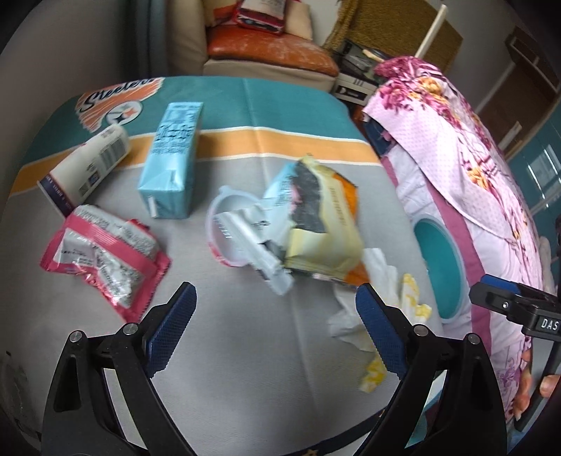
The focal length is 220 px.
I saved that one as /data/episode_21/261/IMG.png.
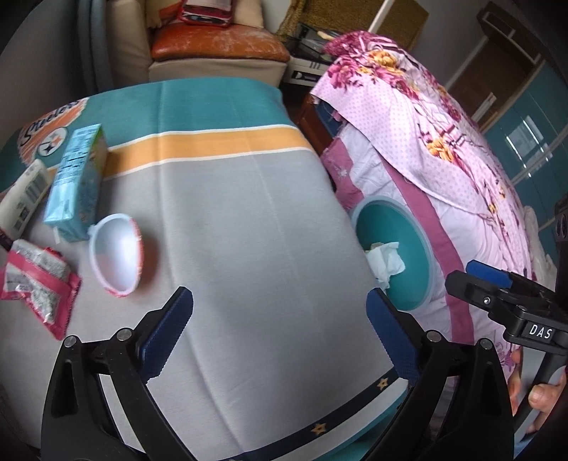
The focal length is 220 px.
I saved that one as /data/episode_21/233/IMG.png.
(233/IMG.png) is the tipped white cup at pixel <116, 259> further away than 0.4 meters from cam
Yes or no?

no

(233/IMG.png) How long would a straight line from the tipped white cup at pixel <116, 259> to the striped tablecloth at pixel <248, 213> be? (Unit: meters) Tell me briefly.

About 0.141 meters, straight-line.

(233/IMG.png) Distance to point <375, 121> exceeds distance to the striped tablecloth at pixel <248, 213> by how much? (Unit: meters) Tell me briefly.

Point <375, 121> is 0.256 meters farther back.

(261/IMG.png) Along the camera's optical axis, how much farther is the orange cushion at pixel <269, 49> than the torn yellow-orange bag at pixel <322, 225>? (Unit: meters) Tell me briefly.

Around 0.547 meters deeper.

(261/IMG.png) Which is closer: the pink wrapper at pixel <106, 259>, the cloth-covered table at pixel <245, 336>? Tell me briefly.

It looks like the pink wrapper is nearer.

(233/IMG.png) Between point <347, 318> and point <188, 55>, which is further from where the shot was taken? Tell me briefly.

I'd go with point <188, 55>.

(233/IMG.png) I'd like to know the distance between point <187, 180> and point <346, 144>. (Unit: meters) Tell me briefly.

Around 0.536 meters, point to point.

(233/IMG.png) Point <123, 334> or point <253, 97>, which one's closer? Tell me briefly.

Point <123, 334>, it seems.

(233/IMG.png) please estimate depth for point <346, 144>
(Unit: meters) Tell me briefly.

It's 0.604 meters away.

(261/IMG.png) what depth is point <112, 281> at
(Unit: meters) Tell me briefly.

Around 0.124 meters.

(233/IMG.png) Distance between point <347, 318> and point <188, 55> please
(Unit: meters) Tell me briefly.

The distance is about 0.986 meters.

